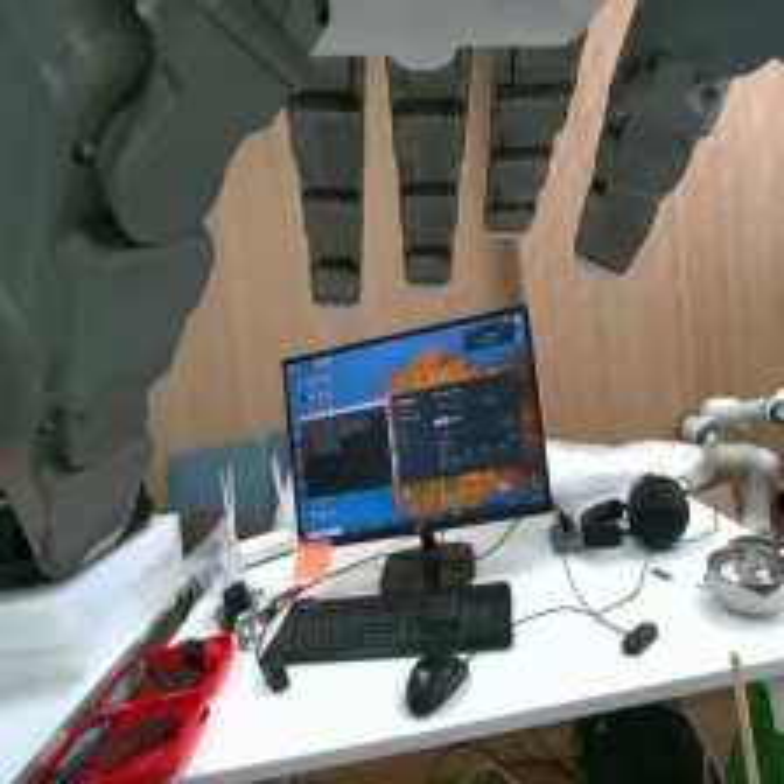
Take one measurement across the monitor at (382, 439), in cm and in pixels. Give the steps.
Physical size ~ 53.6 cm
Endpoints: (292, 450), (539, 420)
Size in pixels = sqrt((539 - 292)**2 + (450 - 420)**2) = 249 px
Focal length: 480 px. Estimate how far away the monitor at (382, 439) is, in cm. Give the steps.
Distance from the camera = focal length * physical size / size in pixels = 480 * 53.6 / 249 = 103.3 cm
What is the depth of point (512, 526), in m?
1.172
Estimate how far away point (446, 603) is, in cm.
89.3
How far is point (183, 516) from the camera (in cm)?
252.2
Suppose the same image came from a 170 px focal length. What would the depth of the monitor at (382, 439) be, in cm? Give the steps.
Distance from the camera = focal length * physical size / size in pixels = 170 * 53.6 / 249 = 36.6 cm
